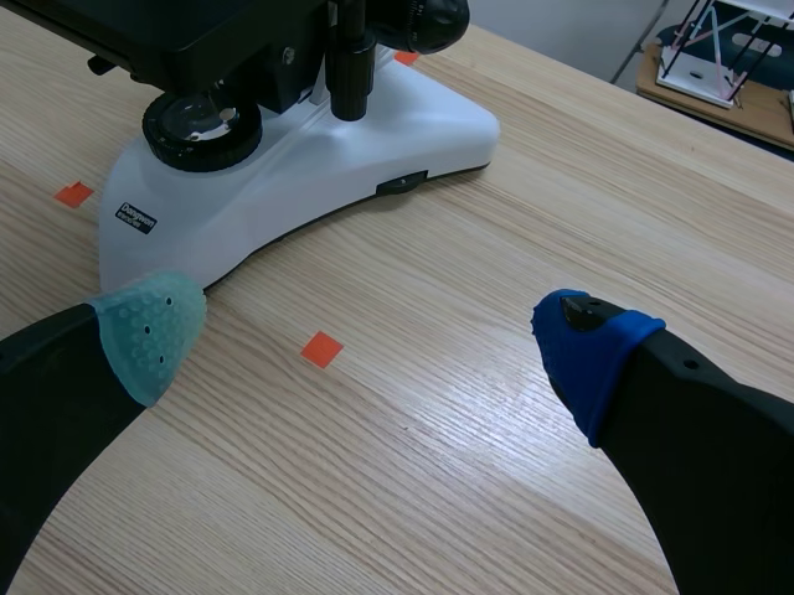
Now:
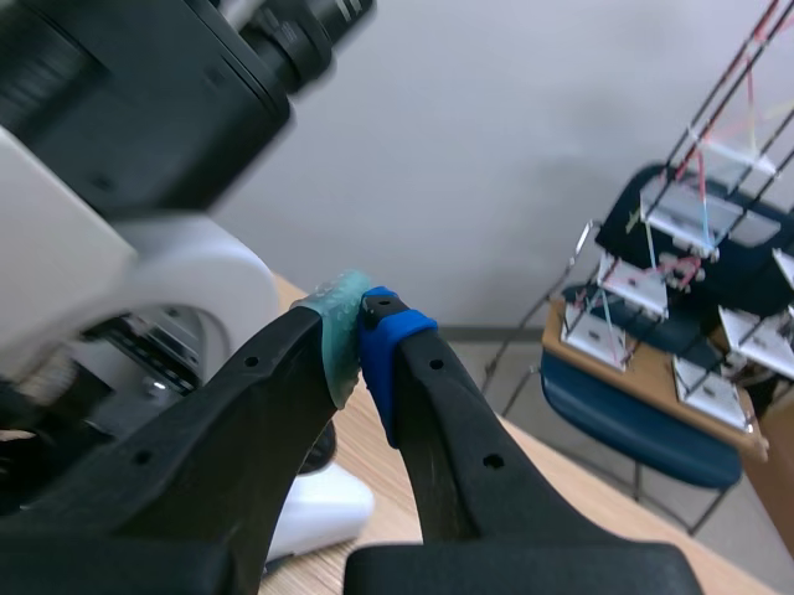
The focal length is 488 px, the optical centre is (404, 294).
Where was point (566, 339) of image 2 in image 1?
[663, 79]
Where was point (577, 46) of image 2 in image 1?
out of view
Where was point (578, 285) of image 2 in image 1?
[675, 24]
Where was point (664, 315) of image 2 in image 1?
[789, 24]
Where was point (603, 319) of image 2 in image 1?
[708, 55]
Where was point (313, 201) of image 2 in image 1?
out of view
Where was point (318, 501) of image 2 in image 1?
[446, 118]
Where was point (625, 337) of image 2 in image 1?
[733, 75]
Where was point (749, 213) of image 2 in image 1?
out of view
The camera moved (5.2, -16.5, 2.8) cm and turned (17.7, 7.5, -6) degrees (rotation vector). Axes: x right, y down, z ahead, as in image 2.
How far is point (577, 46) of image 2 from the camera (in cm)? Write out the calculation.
In image 1: out of view, so can't triangulate
Depth ≈ 108.5 cm
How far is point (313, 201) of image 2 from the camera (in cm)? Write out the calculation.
In image 1: out of view, so can't triangulate
Depth ≈ 119.6 cm
